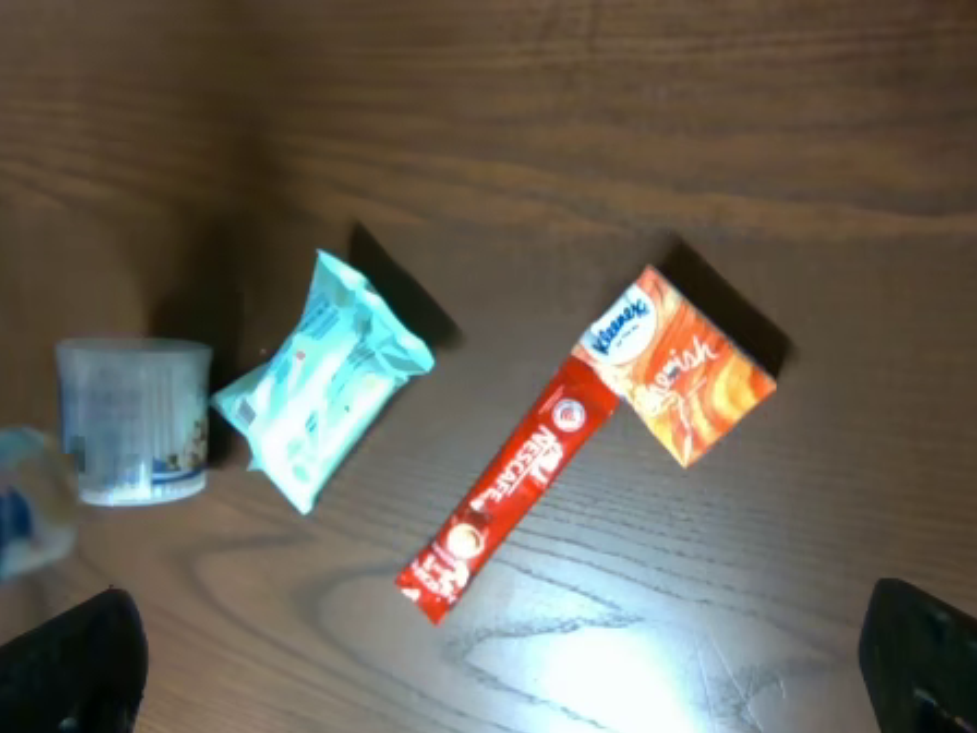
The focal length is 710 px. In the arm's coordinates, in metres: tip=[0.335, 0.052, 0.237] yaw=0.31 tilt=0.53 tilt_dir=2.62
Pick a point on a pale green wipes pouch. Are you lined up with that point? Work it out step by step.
Pale green wipes pouch: pixel (306, 402)
Spot straight below the gripper: (683, 451)
Error right in the picture ≈ -0.189 m
Error up in the picture ≈ 0.015 m
Picture right, in the arm's axes = (cos(yaw), sin(yaw)) = (cos(0.31), sin(0.31)) = (0.952, 0.305)
Picture up, in the arm's axes = (-sin(yaw), cos(yaw)) = (-0.305, 0.952)
Move = error right × picture right + error up × picture up = -0.189 × (0.952, 0.305) + 0.015 × (-0.305, 0.952) = (-0.185, -0.043) m
New position = tip + move = (0.335, 0.052) + (-0.185, -0.043) = (0.150, 0.009) m
Distance to move = √((-0.185)² + (-0.043)²) = 0.190 m
Lined up (within 0.02 m)? 0.190 ≥ 0.02, so no
